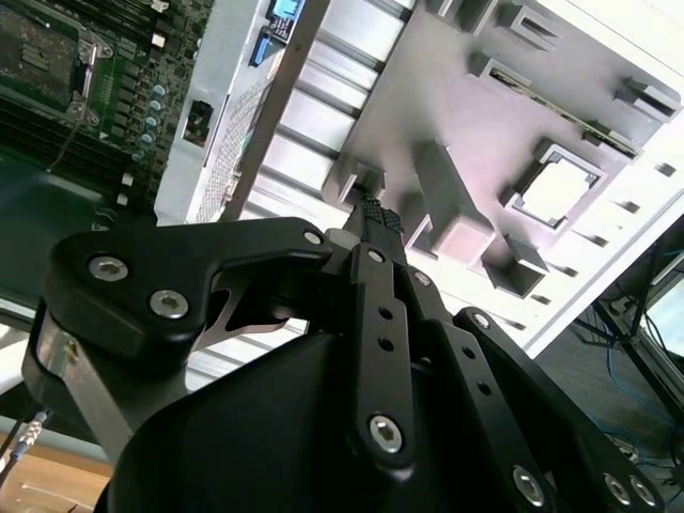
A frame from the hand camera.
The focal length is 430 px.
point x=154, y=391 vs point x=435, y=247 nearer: point x=154, y=391
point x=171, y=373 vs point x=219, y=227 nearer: point x=171, y=373
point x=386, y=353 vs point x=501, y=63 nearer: point x=386, y=353
